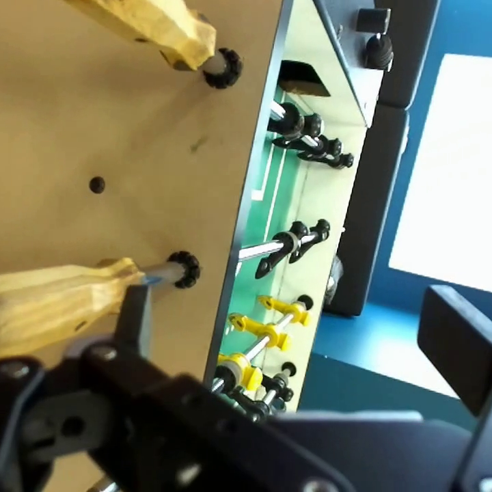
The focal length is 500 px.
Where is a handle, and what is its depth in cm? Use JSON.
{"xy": [2, 315], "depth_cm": 18.5}
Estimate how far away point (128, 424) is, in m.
0.100
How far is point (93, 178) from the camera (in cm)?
40.6
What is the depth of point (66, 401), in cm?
11.1
